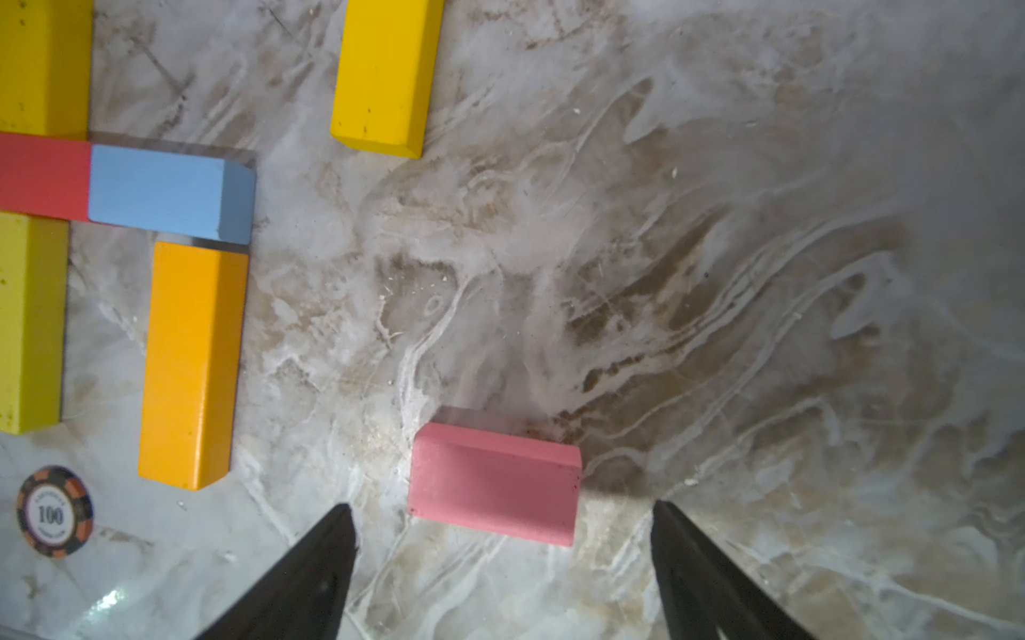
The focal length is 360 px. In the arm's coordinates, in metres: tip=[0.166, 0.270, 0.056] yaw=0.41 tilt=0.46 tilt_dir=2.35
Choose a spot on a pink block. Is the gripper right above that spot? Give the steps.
Pink block: pixel (495, 486)
Going straight down, the gripper lands at: (521, 476)
Offset right in the image: about -0.008 m
Offset up in the image: about -0.004 m
Image right, in the arm's axes = (cos(yaw), sin(yaw)) = (cos(0.41), sin(0.41)) = (0.917, 0.399)
Image up, in the arm's axes = (-sin(yaw), cos(yaw)) = (-0.399, 0.917)
Move = offset right * image right + offset up * image up = -0.008 * (0.917, 0.399) + (-0.004) * (-0.399, 0.917) = (-0.006, -0.007) m
Target = tip + move = (0.166, 0.270) + (-0.006, -0.007) = (0.160, 0.263) m
Length of the move = sqrt((-0.006)^2 + (-0.007)^2) = 0.009 m
Lined up (within 0.02 m)? 0.009 < 0.02, so yes
